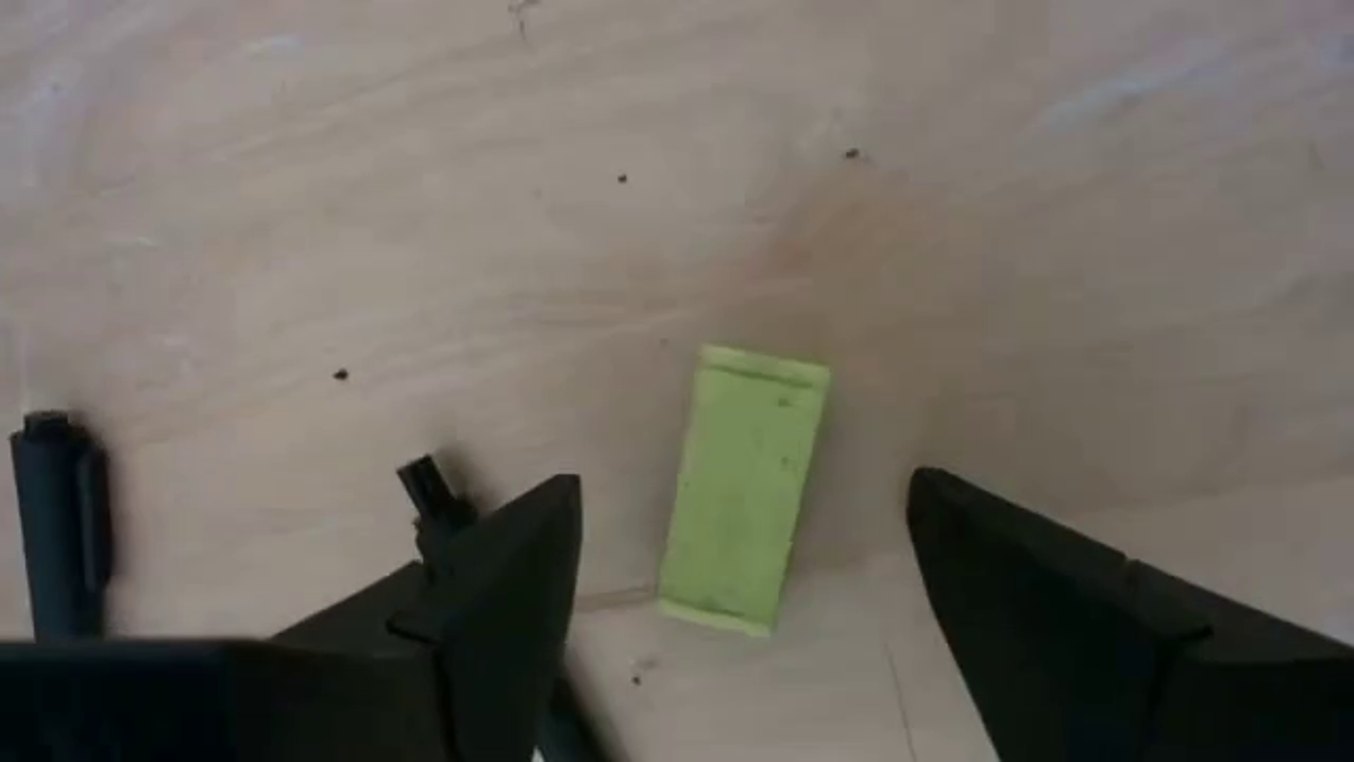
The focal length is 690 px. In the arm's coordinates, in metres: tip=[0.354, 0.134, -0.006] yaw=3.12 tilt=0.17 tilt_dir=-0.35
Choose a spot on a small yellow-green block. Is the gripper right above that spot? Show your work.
Small yellow-green block: at (739, 492)
Going straight down, the gripper lands at: (746, 497)
Error right in the image: about -0.001 m
Error up in the image: about 0.001 m
Image right, in the arm's axes = (cos(yaw), sin(yaw)) = (cos(3.12), sin(3.12)) = (-1.000, 0.022)
Image up, in the arm's axes = (-sin(yaw), cos(yaw)) = (-0.022, -1.000)
Move = error right * image right + error up * image up = -0.001 * (-1.000, 0.022) + 0.001 * (-0.022, -1.000) = (0.001, -0.001) m
Target = tip + move = (0.354, 0.134) + (0.001, -0.001) = (0.355, 0.133) m
Length of the move = sqrt(0.001^2 + (-0.001)^2) = 0.001 m
Lined up (within 0.02 m)? 0.001 < 0.02, so yes
